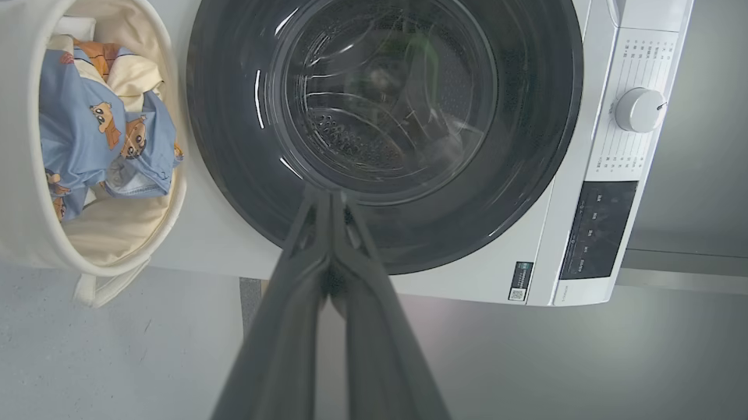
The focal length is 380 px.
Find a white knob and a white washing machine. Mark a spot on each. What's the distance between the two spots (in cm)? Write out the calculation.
White knob: at (639, 111), depth ≈ 45.4 cm
White washing machine: at (427, 32), depth ≈ 49.0 cm
Offset across the image ≈ 27.2 cm
Depth offset = 49.0 − 45.4 = 3.6 cm
Total distance = √(offset across the image² + depth offset²) = √(27.2² + 3.6²) = 27.4 cm
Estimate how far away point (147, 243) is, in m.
0.450
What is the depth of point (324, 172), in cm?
55.4
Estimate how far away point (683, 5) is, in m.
0.427
